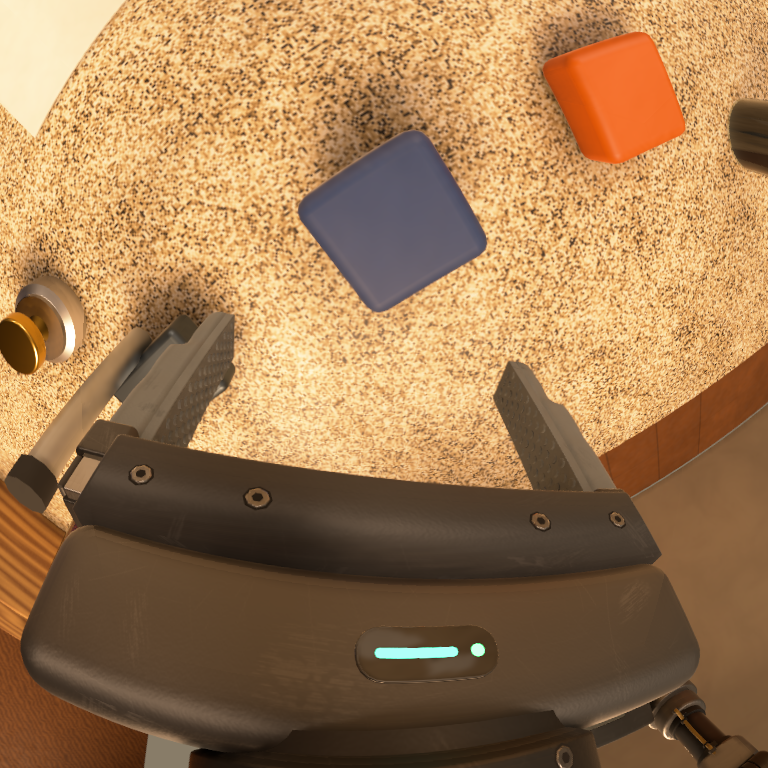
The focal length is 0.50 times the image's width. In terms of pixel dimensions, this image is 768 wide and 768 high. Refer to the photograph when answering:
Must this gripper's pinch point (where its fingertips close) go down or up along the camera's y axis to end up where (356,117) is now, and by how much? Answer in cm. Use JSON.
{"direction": "up", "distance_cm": 20.4}

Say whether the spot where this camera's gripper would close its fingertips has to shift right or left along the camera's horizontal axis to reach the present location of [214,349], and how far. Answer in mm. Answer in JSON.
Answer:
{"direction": "left", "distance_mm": 52}

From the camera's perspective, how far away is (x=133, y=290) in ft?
1.068

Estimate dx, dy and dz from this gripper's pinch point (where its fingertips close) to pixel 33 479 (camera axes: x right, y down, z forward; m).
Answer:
(-0.210, 0.069, 0.009)

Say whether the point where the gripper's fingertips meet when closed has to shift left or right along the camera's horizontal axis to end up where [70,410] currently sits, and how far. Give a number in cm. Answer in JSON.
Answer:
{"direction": "left", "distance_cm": 22.2}

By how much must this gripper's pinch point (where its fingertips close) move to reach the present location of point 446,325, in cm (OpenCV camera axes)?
(6.6, -4.7, 22.1)

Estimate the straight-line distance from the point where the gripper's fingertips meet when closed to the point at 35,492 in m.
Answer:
0.221

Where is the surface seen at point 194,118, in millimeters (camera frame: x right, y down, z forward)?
(-159, -223, 243)

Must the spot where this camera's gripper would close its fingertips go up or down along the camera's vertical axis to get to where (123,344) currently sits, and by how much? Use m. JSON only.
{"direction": "up", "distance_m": 0.025}

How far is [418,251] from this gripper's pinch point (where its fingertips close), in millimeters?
120

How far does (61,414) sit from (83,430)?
0.021 metres

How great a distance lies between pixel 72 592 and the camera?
0.033m

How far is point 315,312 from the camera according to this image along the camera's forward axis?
358 millimetres

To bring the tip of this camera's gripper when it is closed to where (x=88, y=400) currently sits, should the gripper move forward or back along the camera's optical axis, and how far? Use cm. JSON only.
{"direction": "forward", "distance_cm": 7.9}

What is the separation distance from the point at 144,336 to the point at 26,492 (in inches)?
7.58

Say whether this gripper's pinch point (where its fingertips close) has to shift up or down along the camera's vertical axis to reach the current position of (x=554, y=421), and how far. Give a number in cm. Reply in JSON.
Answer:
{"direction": "down", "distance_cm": 2.3}

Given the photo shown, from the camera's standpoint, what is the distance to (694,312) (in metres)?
0.374

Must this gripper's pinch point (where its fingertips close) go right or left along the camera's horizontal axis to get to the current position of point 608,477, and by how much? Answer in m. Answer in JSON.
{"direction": "right", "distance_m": 0.072}

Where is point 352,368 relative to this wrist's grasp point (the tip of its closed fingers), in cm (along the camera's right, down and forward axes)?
(-2.8, -0.6, 24.4)
